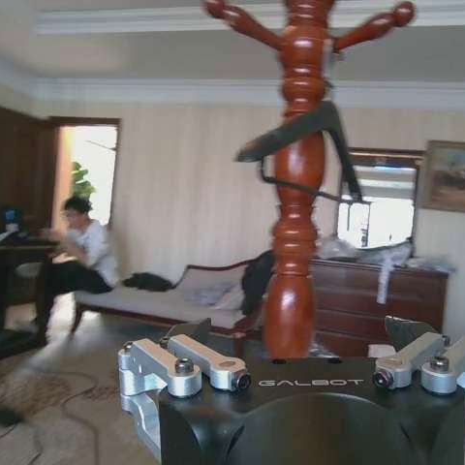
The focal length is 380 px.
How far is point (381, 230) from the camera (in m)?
3.458
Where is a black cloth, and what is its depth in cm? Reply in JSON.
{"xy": [146, 281], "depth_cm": 378.8}
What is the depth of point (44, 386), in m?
2.302
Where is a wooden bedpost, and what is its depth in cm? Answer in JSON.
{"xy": [301, 47], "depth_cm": 53.5}
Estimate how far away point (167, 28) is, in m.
2.866
